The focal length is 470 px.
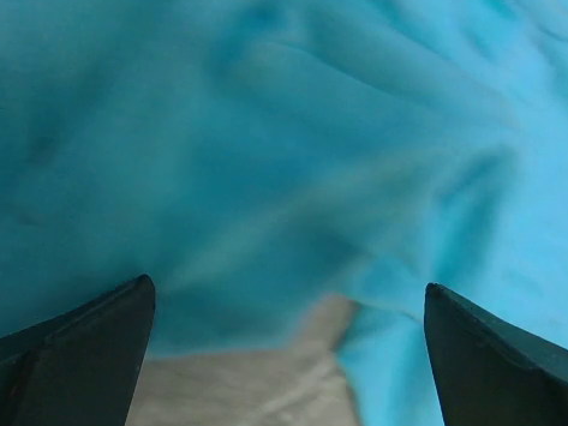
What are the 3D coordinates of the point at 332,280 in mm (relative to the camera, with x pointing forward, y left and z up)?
(196, -20, -28)

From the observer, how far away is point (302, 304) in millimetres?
195

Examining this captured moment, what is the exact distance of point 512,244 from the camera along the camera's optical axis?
10.29 inches

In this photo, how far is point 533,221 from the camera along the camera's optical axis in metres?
0.268

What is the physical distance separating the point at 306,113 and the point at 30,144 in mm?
83

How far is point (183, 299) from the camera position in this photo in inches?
6.42

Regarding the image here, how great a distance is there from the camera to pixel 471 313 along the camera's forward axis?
110mm

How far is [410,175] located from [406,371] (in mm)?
126

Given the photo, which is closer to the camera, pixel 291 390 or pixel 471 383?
pixel 471 383

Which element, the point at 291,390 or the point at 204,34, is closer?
the point at 204,34

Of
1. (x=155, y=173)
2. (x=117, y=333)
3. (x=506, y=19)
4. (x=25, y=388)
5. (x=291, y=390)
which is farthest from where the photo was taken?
(x=291, y=390)

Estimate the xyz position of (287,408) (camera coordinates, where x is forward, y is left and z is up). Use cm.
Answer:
(22.4, -0.2, -9.5)

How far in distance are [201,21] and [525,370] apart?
0.120 meters

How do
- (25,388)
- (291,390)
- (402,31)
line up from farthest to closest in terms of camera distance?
1. (291,390)
2. (402,31)
3. (25,388)

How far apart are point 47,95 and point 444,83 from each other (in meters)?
0.139

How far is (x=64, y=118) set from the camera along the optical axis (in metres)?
0.130

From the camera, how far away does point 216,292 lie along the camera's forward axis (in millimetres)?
168

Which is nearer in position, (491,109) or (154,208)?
(154,208)

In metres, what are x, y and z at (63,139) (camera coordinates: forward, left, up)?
(0.132, 0.060, 0.020)

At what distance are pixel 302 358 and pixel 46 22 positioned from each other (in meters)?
0.163

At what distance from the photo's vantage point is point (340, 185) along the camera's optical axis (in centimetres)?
17.4

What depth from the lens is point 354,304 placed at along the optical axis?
21.9cm

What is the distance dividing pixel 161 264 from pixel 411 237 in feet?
0.356
